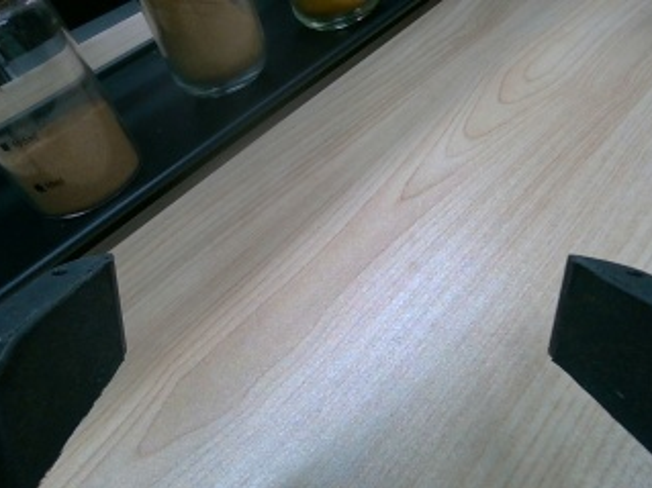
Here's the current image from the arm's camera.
Euclidean distance the brown-powder jar at pixel (50, 133) to point (595, 111) - 21.3 centimetres
the brown-powder jar at pixel (50, 133) distance to camera - 15.8 centimetres
sensor-to-point (595, 111) distance - 18.6 centimetres
